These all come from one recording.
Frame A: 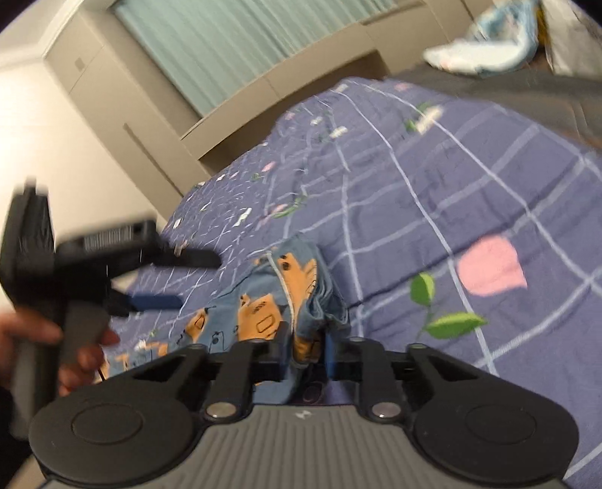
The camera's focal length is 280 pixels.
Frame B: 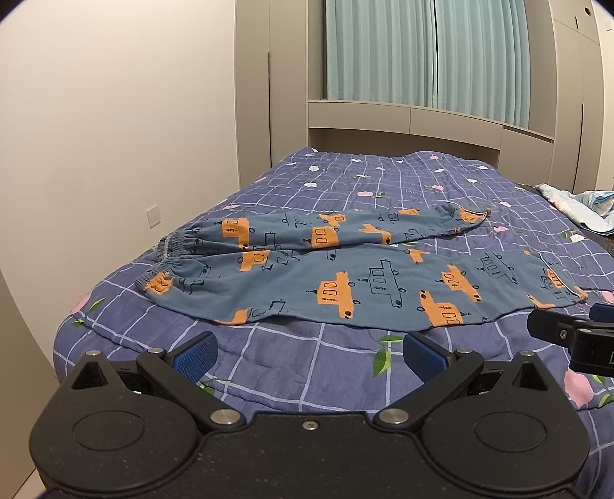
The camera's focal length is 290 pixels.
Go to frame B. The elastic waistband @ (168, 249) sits 42.2 centimetres from the camera.
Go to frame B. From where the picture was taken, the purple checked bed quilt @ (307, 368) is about 24.5 centimetres away.
